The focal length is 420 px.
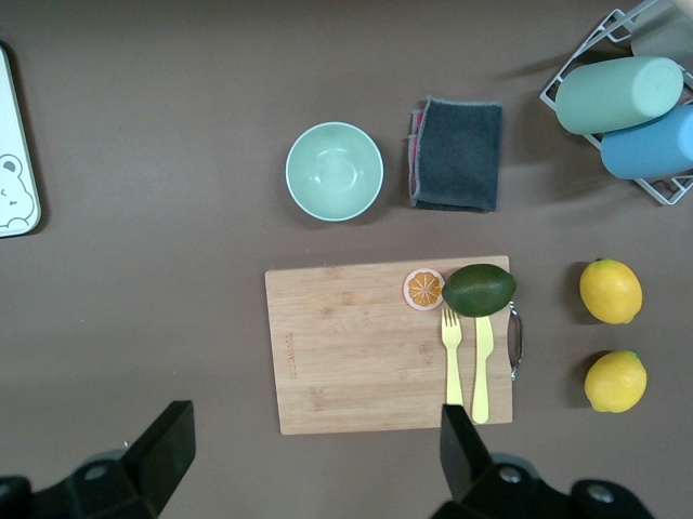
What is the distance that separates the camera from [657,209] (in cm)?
55.7

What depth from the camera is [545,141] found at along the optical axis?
552 millimetres

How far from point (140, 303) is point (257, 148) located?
0.913 feet

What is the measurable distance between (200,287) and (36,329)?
0.846ft

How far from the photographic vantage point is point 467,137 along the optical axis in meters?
0.540

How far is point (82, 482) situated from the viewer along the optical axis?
3.98 inches

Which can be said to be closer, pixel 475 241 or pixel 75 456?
pixel 475 241

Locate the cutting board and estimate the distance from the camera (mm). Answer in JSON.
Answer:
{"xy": [357, 346], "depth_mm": 579}

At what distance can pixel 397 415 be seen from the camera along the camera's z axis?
1.939ft

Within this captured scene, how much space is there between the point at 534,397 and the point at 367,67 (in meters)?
0.511

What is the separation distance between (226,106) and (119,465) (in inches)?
20.96

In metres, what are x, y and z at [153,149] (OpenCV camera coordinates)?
(-0.270, -0.154, 0.573)

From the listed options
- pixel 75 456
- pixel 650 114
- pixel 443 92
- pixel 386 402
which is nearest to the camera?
pixel 650 114

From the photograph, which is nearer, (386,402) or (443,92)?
(443,92)

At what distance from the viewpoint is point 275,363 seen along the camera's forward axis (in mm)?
589

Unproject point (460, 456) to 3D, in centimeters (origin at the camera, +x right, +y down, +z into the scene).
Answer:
(3.2, 5.7, 12.1)

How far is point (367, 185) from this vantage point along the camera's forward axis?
0.536 m

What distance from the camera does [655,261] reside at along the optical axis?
0.564 meters
